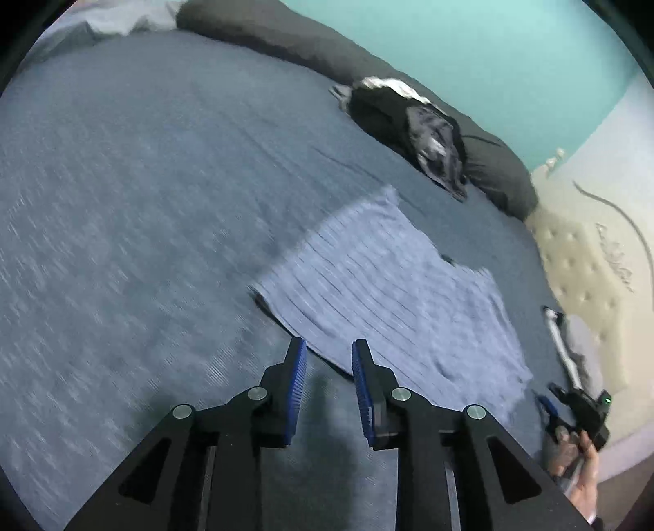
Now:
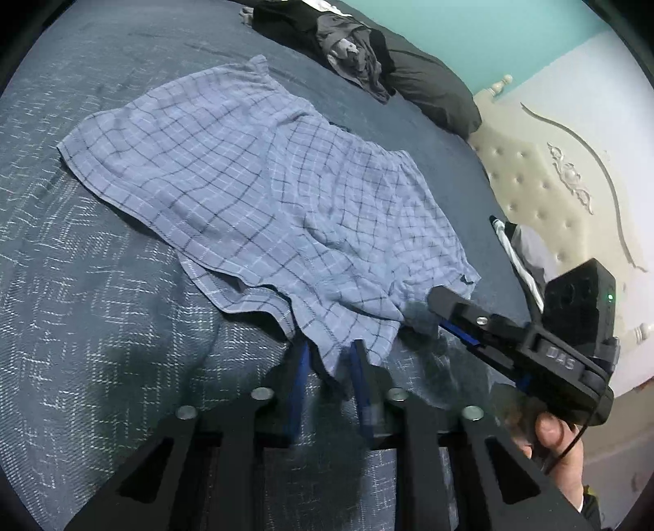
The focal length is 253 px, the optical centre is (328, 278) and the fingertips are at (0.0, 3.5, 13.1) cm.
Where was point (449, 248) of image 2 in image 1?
[514, 357]
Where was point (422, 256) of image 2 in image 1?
[496, 369]
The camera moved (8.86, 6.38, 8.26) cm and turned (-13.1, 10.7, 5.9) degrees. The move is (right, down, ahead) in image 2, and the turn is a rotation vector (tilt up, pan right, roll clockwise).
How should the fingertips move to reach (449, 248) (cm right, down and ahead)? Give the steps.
Match in image 1: (514, 357)
Lens distortion: too large to triangulate
Depth ~ 30.9 cm
Right of the camera ~ 16.2 cm
Down from the camera ~ -4.1 cm
From the fingertips = (right, down, depth) - fingertips = (16.2, -4.1, 30.9) - (0.0, 3.5, 13.1) = (16.2, -7.6, 17.8) cm
Between the fingers? no
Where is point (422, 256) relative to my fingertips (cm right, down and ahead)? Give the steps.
Match in image 1: (496, 369)
Lens distortion: too large to triangulate
Depth ~ 26.0 cm
Right of the camera ~ 10.2 cm
Down from the camera ~ -2.4 cm
From the fingertips = (right, down, depth) - fingertips = (10.2, -2.4, 26.0) - (0.0, 3.5, 13.1) = (10.2, -5.9, 12.9) cm
Between the fingers? no
